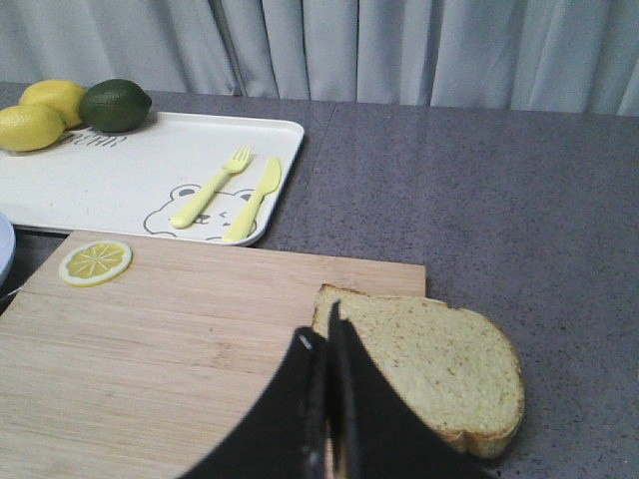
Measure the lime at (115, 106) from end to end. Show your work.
True size ≈ 6.6 cm
Endpoints: (115, 79), (115, 132)
Apparent size = 132 - 79 = 53 px
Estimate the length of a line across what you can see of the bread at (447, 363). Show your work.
True size ≈ 12.9 cm
Endpoints: (368, 296), (518, 424)
Apparent size = √((518 - 368)² + (424 - 296)²) = 197 px
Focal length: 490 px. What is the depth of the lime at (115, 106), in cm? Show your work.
Distance from the camera = focal length · true size / apparent size = 490 · 6.6 / 53 = 61.0 cm
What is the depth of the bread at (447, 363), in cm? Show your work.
Distance from the camera = focal length · true size / apparent size = 490 · 12.9 / 197 = 32.1 cm
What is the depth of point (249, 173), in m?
0.57
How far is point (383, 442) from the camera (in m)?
0.07
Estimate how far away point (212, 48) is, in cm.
71.8
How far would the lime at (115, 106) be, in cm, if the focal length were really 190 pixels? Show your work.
Distance from the camera = focal length · true size / apparent size = 190 · 6.6 / 53 = 23.7 cm
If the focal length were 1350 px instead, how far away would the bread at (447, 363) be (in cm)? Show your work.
Distance from the camera = focal length · true size / apparent size = 1350 · 12.9 / 197 = 88.4 cm
